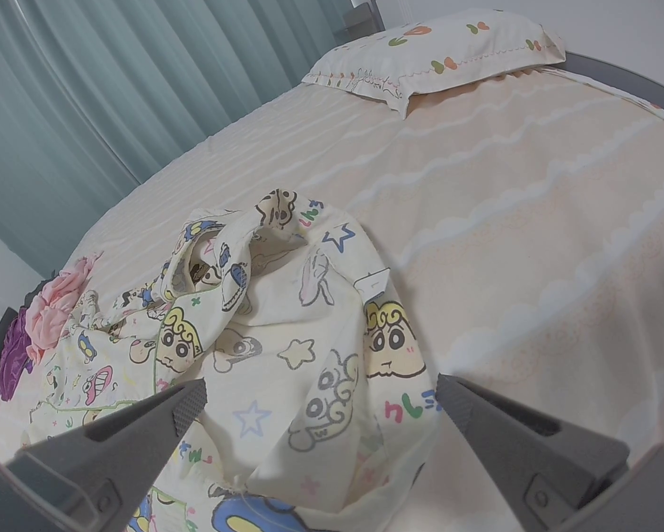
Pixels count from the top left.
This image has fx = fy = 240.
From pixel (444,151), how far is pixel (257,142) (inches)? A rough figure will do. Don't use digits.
Seventeen inches.

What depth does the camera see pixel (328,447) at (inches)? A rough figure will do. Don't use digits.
Three inches.

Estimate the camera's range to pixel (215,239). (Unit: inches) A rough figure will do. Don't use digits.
Seven inches.

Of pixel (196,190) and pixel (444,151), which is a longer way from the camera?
Pixel (196,190).

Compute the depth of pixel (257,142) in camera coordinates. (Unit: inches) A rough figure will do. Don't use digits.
Nineteen inches.

